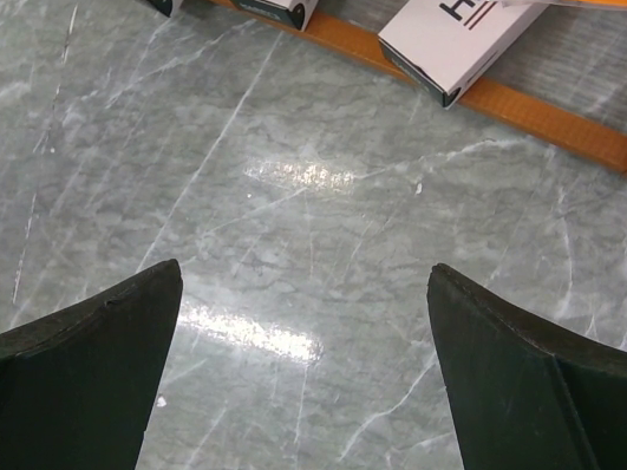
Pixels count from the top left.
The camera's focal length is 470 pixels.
farther target (the point at 622,213, the point at 119,450) ... point at 622,213
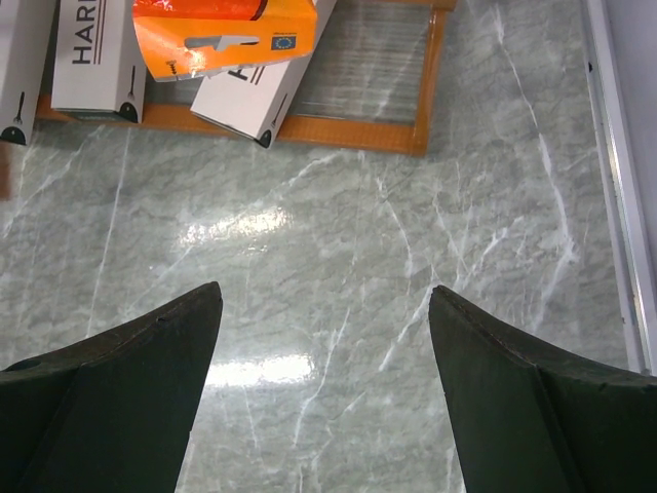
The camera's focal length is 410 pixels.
farther target (the point at 549,383, the point at 381,401) ... point at 381,401
